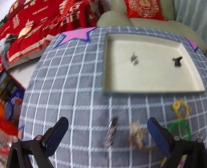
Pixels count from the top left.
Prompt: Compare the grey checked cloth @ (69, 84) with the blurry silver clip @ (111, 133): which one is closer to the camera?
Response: blurry silver clip

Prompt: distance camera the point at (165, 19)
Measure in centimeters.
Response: 63.5

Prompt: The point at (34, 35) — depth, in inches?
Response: 28.5

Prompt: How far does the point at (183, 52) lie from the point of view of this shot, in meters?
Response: 0.238

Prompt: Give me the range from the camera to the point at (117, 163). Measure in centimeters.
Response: 12.7

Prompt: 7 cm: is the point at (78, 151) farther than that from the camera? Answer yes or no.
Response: yes

